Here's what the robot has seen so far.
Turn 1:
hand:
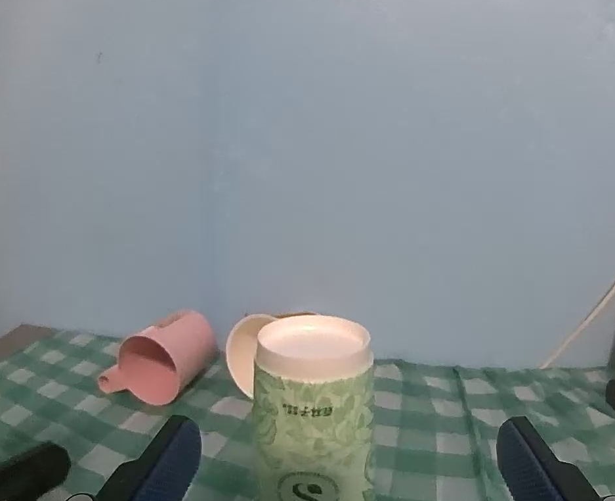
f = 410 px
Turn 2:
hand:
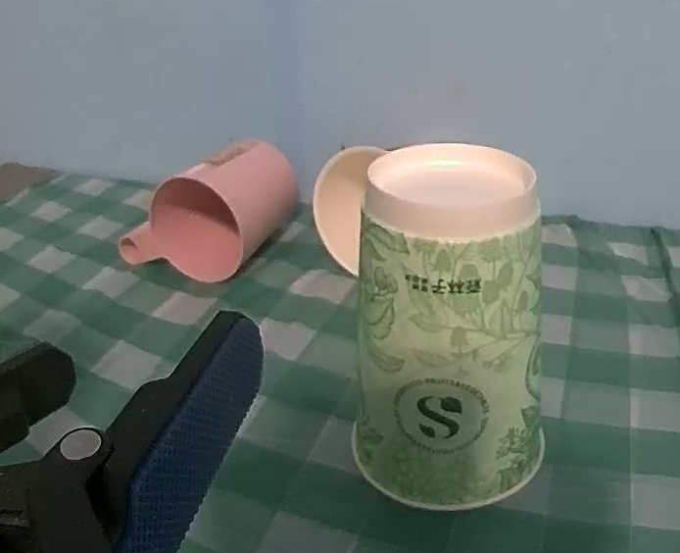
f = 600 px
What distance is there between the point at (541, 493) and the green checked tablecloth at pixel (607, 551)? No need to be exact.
4 centimetres

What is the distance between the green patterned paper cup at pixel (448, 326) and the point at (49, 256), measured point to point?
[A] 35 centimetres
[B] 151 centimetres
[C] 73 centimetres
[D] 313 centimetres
A

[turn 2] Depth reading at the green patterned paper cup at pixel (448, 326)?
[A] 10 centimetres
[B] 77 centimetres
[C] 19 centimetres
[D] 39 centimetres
C

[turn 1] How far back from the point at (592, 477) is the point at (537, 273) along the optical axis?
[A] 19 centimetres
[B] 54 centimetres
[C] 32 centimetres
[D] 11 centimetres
A

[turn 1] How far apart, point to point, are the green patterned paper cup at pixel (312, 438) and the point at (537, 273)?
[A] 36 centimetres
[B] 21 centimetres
A

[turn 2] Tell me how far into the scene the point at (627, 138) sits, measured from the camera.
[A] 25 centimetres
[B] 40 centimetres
B

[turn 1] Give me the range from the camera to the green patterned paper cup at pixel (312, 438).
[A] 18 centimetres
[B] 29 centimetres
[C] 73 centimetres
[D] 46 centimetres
A

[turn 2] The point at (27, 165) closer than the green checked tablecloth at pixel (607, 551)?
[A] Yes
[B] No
B

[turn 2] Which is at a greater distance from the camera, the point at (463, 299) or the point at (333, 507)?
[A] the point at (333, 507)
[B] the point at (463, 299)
A

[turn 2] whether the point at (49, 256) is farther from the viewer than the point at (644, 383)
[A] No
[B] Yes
B

